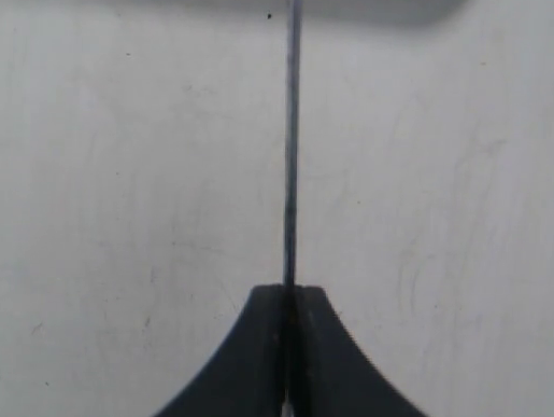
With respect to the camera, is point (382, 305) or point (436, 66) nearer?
point (436, 66)

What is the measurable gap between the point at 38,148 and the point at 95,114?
2.6 centimetres

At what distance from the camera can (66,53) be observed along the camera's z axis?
0.205m

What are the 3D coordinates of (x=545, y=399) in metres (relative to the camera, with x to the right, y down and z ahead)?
(0.129, 0.091, 0.258)

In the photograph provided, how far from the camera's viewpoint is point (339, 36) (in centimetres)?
21.2

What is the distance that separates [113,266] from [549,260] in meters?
0.193

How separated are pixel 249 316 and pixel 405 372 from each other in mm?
170

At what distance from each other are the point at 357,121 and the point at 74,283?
5.37 inches

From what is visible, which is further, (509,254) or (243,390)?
(509,254)

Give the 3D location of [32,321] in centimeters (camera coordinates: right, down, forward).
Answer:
(-10.2, 4.7, 22.8)

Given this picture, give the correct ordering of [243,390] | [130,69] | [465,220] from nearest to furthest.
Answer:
1. [243,390]
2. [130,69]
3. [465,220]

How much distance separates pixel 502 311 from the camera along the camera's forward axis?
246 mm

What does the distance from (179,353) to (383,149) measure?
0.126m

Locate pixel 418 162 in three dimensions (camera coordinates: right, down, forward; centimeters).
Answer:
(6.1, -2.0, 22.6)

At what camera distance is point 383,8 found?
0.211 metres

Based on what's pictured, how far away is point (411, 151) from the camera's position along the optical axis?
0.738 ft

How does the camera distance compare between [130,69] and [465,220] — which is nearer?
[130,69]

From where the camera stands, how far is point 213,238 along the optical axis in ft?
0.743

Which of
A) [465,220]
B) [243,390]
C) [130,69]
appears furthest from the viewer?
[465,220]

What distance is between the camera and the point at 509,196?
0.765ft

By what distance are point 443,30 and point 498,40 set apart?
24 millimetres

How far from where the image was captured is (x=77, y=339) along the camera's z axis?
231mm

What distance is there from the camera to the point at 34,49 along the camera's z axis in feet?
0.668
